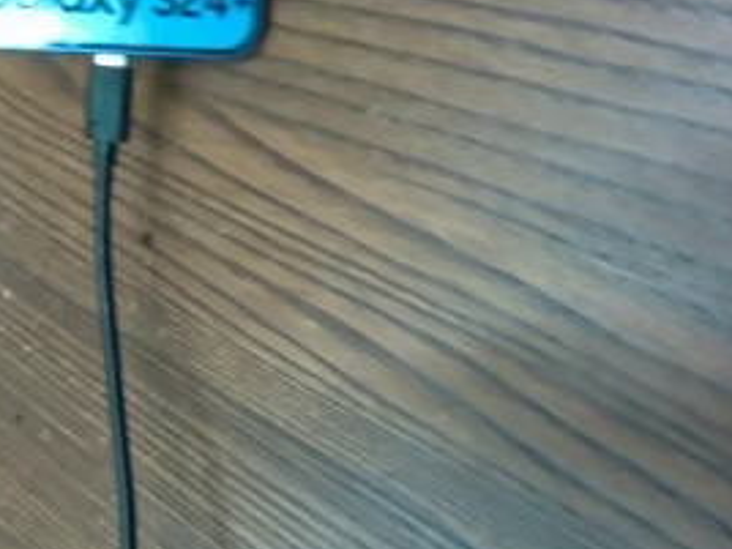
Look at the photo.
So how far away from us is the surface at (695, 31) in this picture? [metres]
It's 0.195 metres away.
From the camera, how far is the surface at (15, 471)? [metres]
Looks like 0.282 metres.
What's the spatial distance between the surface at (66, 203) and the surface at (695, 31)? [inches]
Looks like 6.8 inches.
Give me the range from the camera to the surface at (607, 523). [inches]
8.2 inches or so.
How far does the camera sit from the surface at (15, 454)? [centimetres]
Maybe 28.2 centimetres.
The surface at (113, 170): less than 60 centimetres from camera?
Yes
